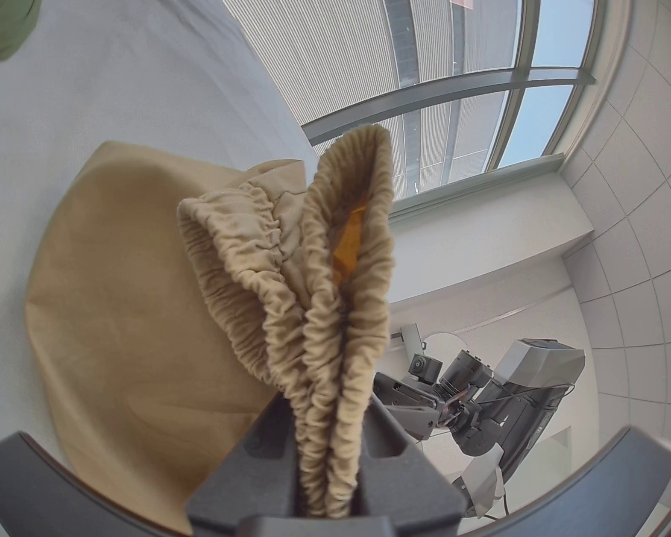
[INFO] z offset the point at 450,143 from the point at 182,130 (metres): 1.3
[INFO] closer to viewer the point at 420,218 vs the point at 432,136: point at 432,136
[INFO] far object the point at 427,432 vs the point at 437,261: point at 437,261
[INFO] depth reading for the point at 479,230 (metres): 1.8
